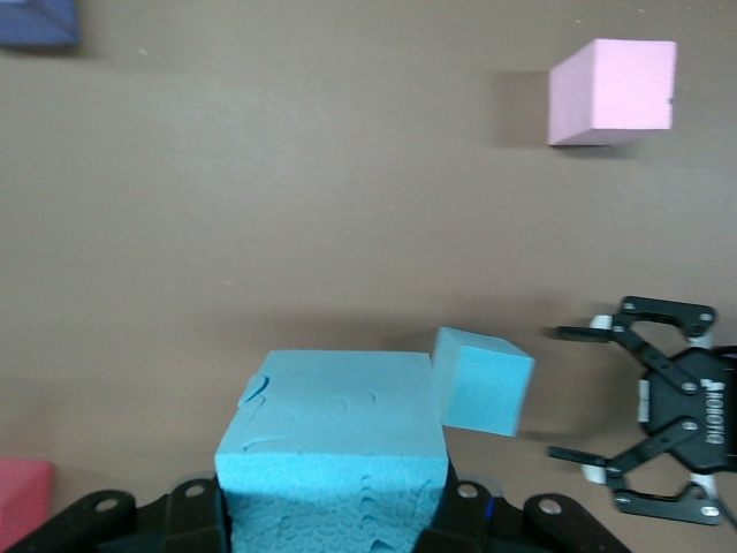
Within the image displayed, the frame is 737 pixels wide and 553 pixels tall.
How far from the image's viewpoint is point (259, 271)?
1.167 feet

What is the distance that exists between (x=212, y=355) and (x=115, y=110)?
0.199 metres

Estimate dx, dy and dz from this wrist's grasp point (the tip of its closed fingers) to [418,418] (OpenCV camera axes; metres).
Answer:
(0.023, -0.023, -0.038)

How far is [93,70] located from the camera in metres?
0.323

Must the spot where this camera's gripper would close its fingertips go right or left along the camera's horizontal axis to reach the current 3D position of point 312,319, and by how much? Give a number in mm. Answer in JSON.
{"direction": "left", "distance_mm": 38}

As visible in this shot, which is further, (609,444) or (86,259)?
(609,444)

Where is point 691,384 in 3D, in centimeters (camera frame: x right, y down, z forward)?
(21.0, 6.8, 29.1)

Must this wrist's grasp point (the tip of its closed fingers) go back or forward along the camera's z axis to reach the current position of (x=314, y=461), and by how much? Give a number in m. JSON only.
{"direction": "back", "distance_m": 0.054}

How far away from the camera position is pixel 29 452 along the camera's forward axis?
355 mm

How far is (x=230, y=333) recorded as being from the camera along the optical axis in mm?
360

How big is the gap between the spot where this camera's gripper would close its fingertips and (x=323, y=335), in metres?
0.207

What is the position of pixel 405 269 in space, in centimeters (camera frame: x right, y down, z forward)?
(2.8, -1.0, 36.8)

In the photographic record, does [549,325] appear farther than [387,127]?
Yes

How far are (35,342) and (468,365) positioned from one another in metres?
0.330

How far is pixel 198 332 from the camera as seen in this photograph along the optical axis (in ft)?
1.172

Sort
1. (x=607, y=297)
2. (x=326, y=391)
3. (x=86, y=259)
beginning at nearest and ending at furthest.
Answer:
(x=326, y=391) < (x=86, y=259) < (x=607, y=297)

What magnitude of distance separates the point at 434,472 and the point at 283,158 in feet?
0.943

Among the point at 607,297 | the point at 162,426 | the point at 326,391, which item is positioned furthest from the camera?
the point at 607,297

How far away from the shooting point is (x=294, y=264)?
35.8 centimetres

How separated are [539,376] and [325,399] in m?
0.308

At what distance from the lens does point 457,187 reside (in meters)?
0.363

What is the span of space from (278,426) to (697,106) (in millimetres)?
437

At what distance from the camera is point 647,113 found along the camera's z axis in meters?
0.306

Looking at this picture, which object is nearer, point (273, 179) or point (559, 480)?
point (273, 179)

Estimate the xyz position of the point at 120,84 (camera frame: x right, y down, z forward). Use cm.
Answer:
(-18.6, -14.5, 32.6)

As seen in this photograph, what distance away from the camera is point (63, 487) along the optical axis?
362 millimetres

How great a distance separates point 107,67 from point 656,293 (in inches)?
18.99
